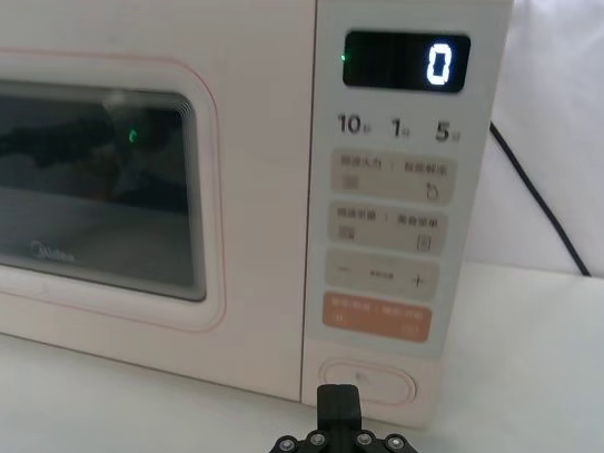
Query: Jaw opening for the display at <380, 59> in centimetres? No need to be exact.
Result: ~2 cm
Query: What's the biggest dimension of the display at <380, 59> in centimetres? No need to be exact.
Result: ~5 cm
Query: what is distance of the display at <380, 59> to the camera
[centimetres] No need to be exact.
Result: ~19 cm
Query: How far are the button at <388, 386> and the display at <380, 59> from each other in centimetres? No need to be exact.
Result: ~18 cm
